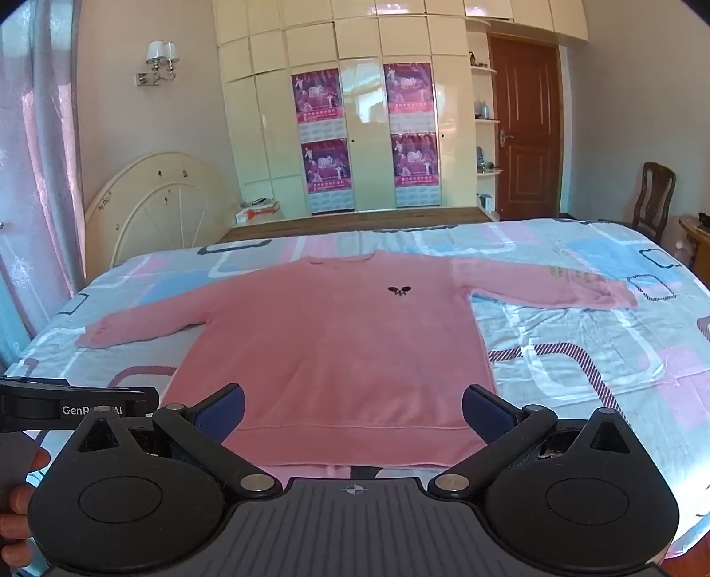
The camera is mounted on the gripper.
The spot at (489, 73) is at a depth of 244.5 cm.
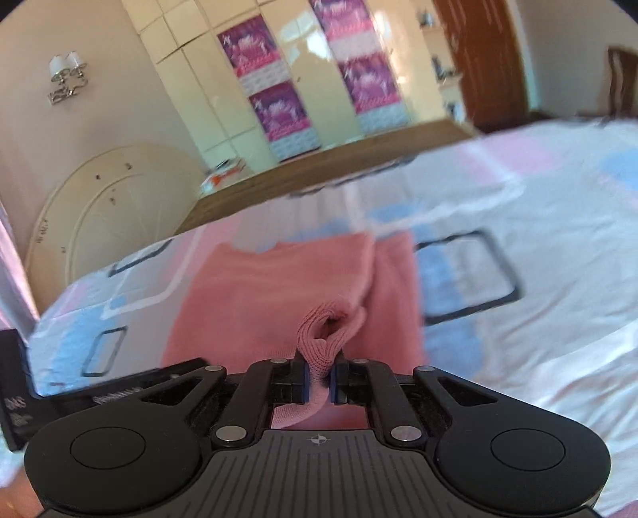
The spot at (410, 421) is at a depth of 6.0 cm.
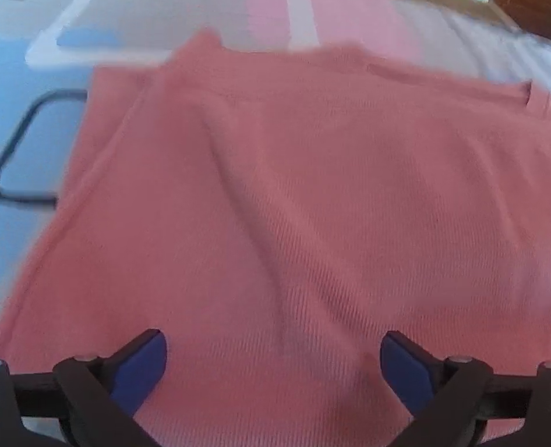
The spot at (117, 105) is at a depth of 24.9 cm.
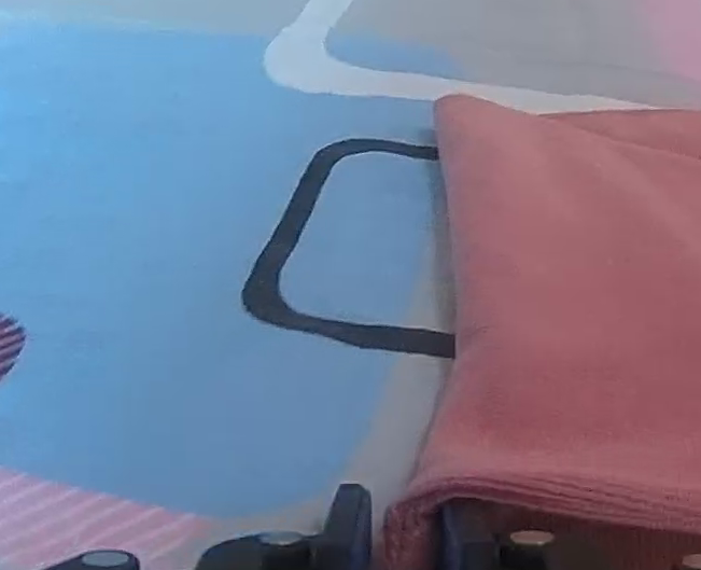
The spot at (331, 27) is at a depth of 37.7 cm.
